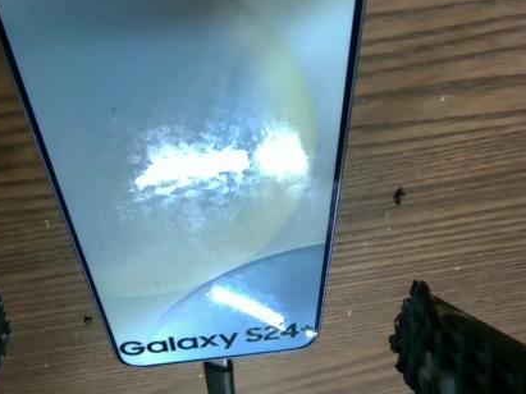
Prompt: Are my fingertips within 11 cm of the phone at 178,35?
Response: Yes

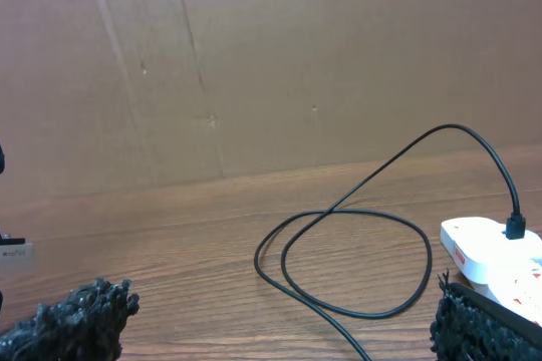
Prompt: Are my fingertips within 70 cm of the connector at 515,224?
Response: Yes

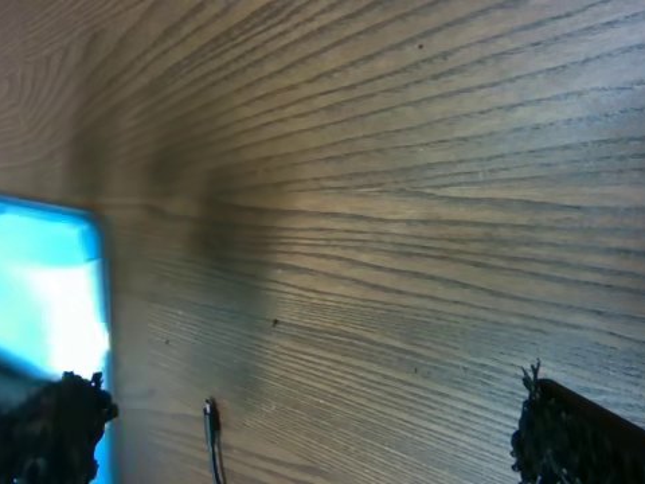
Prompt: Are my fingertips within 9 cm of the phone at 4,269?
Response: No

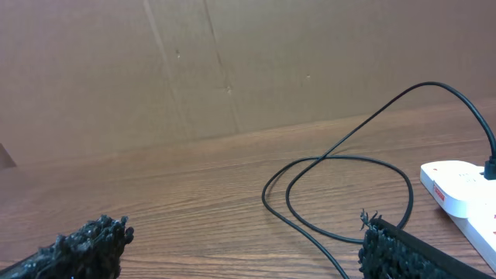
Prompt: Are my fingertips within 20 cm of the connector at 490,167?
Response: No

